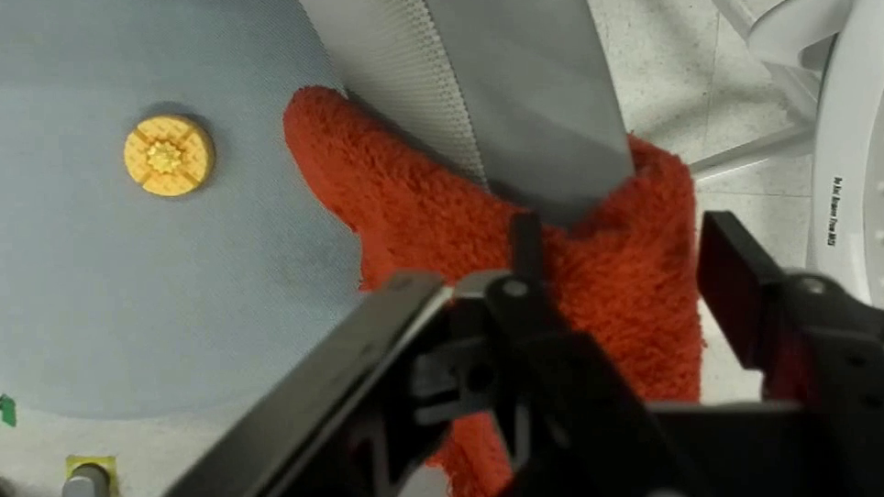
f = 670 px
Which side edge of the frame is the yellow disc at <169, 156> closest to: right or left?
left
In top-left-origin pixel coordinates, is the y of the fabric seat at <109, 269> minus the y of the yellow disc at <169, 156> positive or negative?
positive
